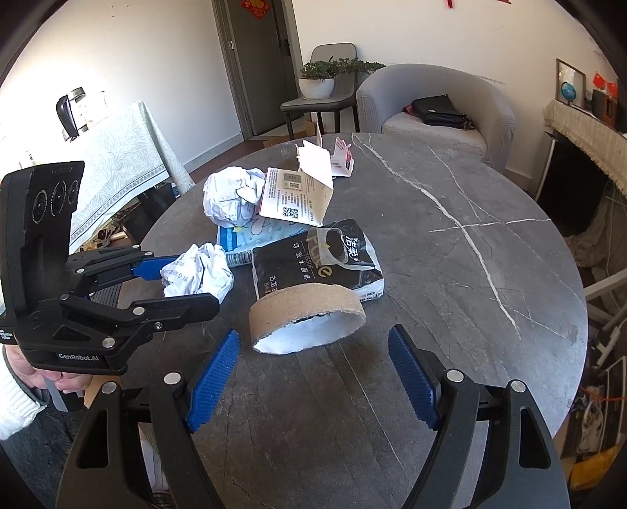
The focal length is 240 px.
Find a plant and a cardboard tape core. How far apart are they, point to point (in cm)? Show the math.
Plant: at (318, 69), depth ≈ 99.0 cm
Cardboard tape core: at (294, 318), depth ≈ 10.4 cm
Gap across the image ≈ 107.8 cm
Depth gap = 99.0 − 10.4 = 88.6 cm
Total distance = √(gap across the image² + depth gap²) = √(107.8² + 88.6²) = 139.5 cm
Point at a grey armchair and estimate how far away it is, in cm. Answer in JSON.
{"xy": [392, 87], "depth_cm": 92.2}
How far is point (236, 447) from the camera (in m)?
0.094
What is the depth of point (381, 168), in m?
0.271
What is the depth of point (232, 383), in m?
0.120
